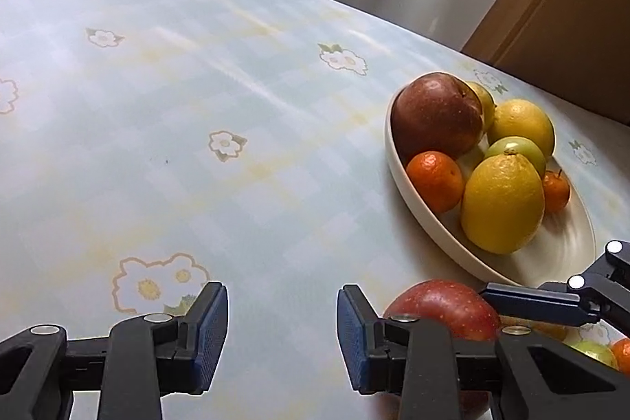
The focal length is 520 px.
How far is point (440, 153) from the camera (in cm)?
30.8
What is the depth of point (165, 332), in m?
0.106
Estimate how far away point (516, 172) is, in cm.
28.1
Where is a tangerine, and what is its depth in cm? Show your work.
Pixel: (435, 178)
Edge pixels: (422, 153), (455, 206)
Apparent size = √((455 − 422)² + (206 − 153)²) = 62 px
Actual size ≈ 3.8 cm
Depth = focal length × actual size / apparent size = 520 × 3.8 / 62 = 31.9 cm
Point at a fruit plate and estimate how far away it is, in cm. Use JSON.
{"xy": [562, 249], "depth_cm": 35.0}
